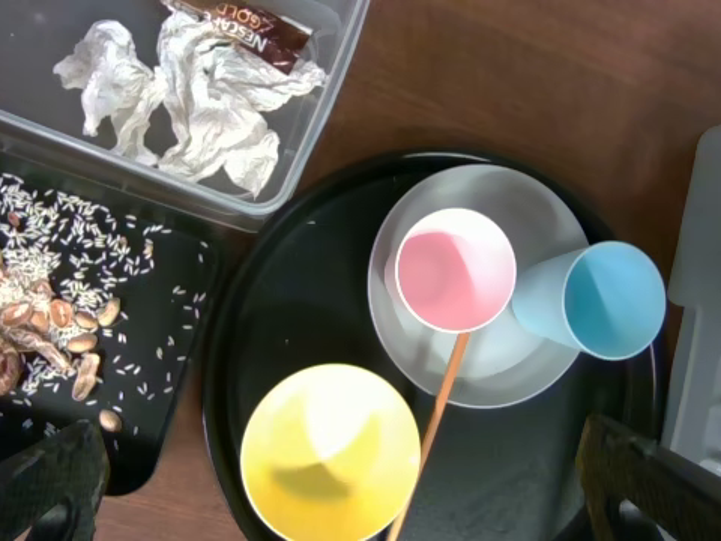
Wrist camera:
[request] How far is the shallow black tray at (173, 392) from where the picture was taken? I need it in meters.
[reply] 0.347
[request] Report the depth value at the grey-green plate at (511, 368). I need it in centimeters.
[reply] 39.3
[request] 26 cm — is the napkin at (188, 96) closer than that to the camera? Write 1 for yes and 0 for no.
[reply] 0
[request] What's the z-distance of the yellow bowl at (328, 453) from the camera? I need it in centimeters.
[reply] 36.1
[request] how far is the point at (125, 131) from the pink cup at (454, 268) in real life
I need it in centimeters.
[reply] 24.7
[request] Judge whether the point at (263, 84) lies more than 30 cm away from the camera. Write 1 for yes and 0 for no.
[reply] 1
